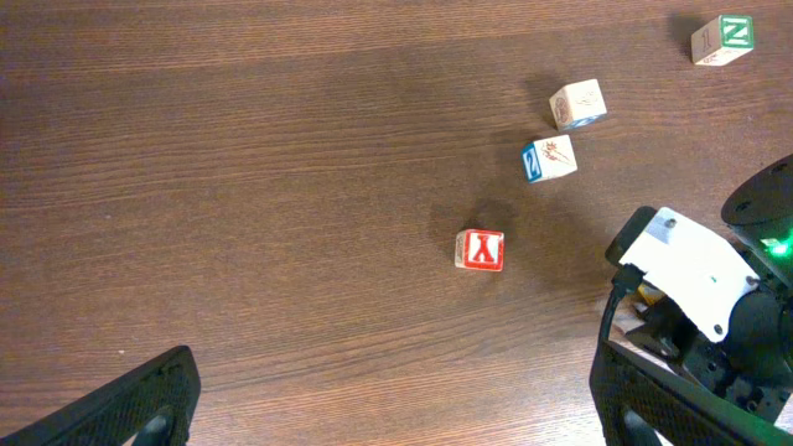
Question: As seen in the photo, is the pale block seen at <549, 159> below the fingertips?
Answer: No.

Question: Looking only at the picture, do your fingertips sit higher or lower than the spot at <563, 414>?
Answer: Higher.

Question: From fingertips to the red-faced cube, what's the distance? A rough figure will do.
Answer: 227 mm.

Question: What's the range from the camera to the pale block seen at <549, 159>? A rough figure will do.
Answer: 323 mm.

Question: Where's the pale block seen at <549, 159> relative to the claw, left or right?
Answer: Right.

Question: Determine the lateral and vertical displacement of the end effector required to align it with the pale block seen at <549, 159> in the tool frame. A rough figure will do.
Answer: 122 mm to the right and 23 mm down.

